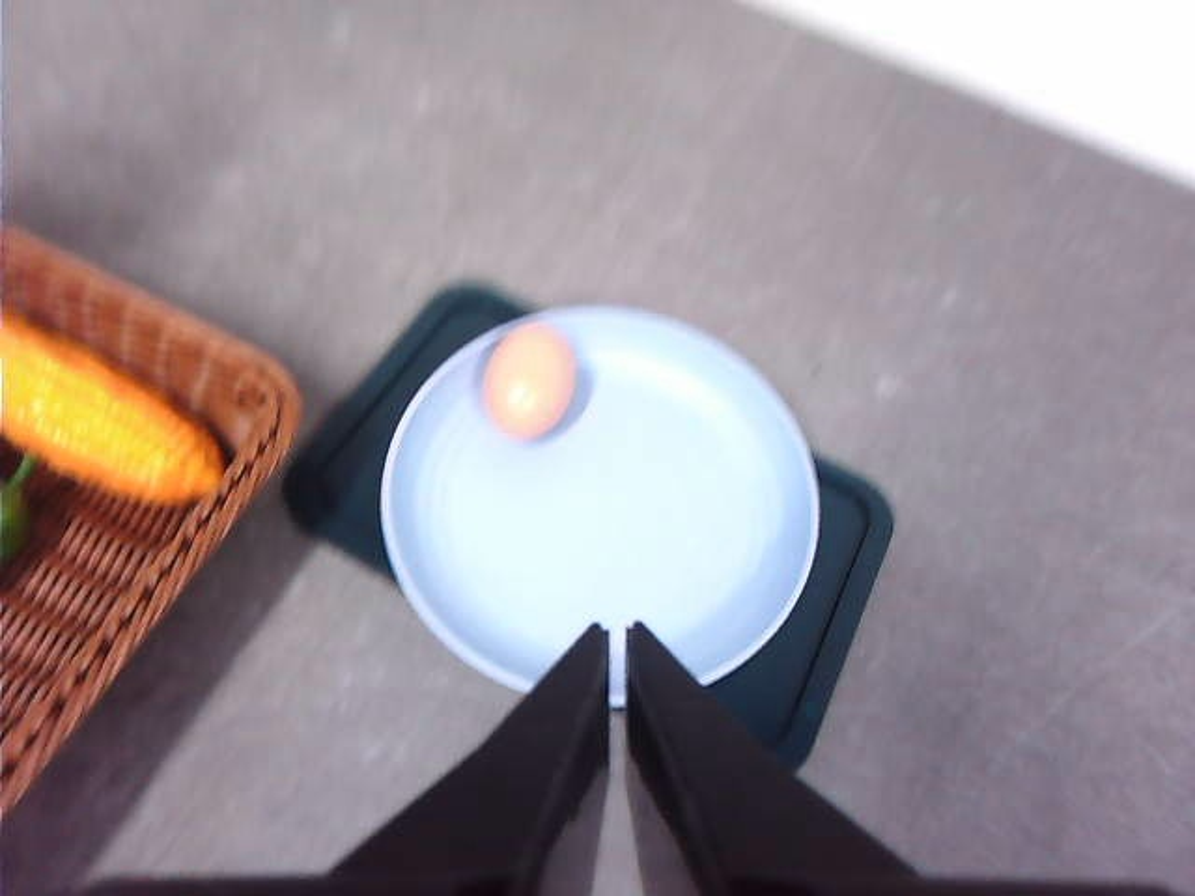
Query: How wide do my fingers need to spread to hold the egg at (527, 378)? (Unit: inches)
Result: 1.7
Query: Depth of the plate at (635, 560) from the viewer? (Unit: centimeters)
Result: 39.6
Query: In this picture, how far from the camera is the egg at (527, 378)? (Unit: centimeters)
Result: 39.5
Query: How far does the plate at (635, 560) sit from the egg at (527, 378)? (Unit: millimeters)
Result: 100
